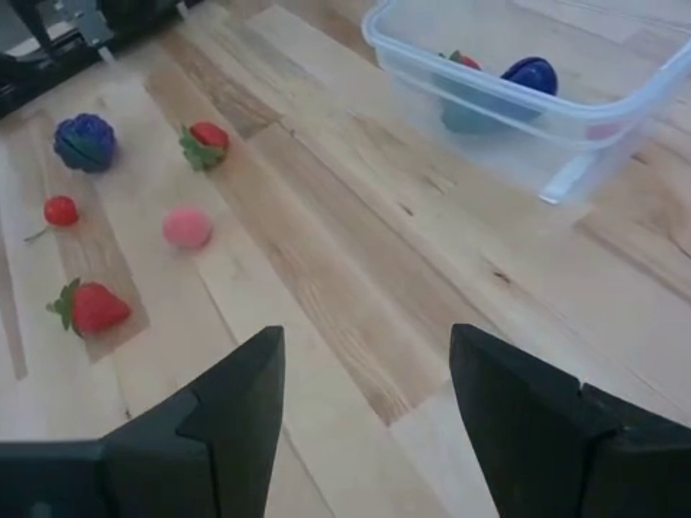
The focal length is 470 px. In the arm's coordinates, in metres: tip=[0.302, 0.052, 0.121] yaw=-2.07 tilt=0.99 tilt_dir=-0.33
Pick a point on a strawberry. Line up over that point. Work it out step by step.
Strawberry: at (89, 308)
Going straight down, the gripper lands at: (420, 464)
Error right in the image: about -0.201 m
Error up in the image: about 0.100 m
Image right, in the arm's axes = (cos(yaw), sin(yaw)) = (cos(-2.07), sin(-2.07)) = (-0.479, -0.878)
Image up, in the arm's axes = (-sin(yaw), cos(yaw)) = (0.878, -0.479)
Move = error right * image right + error up * image up = -0.201 * (-0.479, -0.878) + 0.100 * (0.878, -0.479) = (0.184, 0.129) m
Goal = tip + move = (0.302, 0.052) + (0.184, 0.129) = (0.486, 0.181) m
Distance to move = sqrt(0.184^2 + 0.129^2) = 0.225 m
Lined up to begin with (within 0.02 m)? 0.225 >= 0.02, so no
